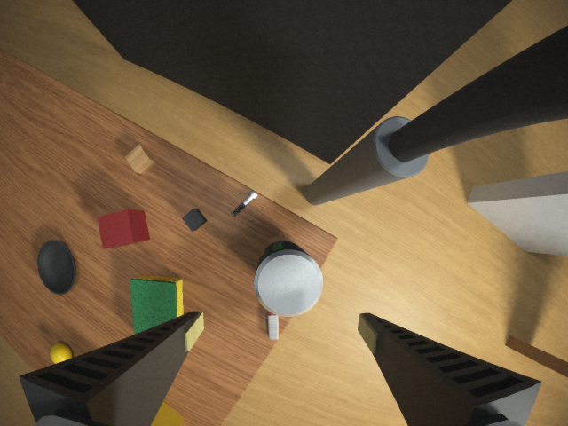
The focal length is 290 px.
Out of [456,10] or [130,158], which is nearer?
[456,10]

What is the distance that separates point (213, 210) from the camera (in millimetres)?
388

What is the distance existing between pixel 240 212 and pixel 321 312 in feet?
3.05

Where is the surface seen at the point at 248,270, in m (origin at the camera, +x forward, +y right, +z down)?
(0.389, -0.047, 0.077)

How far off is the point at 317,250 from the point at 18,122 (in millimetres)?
585

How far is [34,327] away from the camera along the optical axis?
0.37m

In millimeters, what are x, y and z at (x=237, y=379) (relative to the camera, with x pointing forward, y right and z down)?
(384, -69, 246)

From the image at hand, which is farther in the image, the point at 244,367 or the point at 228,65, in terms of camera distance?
the point at 228,65

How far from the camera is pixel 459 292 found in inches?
48.08

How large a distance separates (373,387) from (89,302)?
1.29m

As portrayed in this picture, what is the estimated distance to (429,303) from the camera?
1.21 m

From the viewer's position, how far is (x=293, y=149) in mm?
1198

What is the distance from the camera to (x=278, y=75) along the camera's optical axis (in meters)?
0.68

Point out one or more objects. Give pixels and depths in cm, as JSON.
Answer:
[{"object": "sponge", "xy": [154, 301], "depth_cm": 34.8}, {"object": "bolt", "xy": [245, 202], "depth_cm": 38.0}, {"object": "plug", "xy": [272, 326], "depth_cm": 37.6}, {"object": "bowl", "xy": [57, 267], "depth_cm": 37.0}, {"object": "can", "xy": [287, 280], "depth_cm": 26.9}, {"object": "block", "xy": [194, 219], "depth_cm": 36.5}]

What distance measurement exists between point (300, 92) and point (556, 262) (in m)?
1.84

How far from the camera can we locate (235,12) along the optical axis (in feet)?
1.60

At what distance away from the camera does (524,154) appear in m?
1.26

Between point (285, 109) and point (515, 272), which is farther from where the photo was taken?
point (515, 272)
